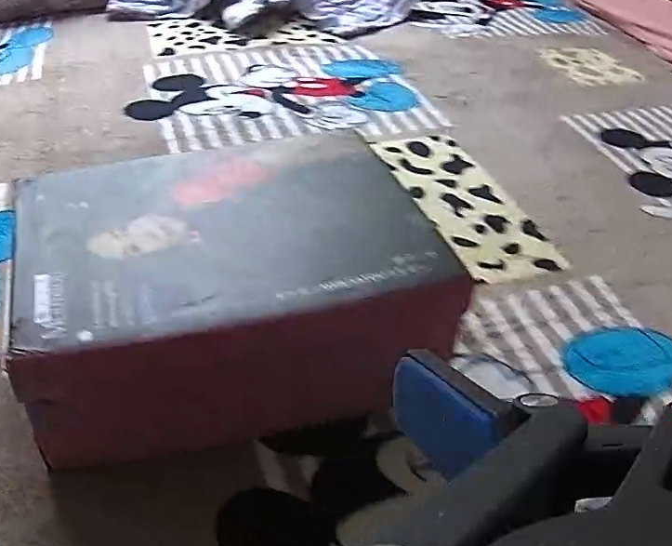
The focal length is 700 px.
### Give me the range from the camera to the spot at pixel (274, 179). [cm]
50 cm

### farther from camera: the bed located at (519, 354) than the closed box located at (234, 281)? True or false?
True

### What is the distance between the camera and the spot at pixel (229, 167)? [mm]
514 mm

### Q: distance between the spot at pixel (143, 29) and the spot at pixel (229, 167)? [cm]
69 cm

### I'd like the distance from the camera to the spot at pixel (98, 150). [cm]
74 cm

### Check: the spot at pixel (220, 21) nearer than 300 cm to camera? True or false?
True

